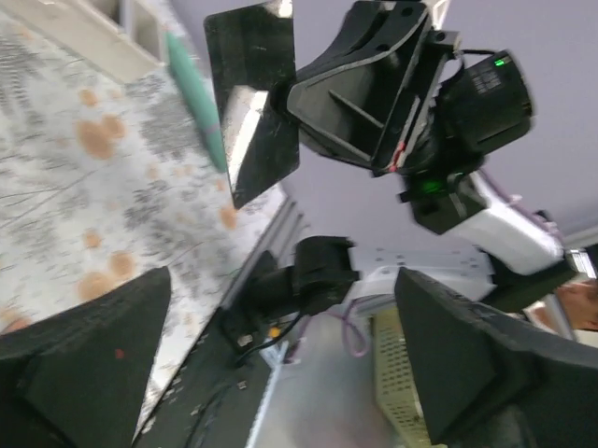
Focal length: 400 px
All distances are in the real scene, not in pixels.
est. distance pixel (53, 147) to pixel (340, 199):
0.550 metres.
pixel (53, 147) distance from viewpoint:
0.374 metres.
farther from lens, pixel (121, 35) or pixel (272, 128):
Pixel (121, 35).
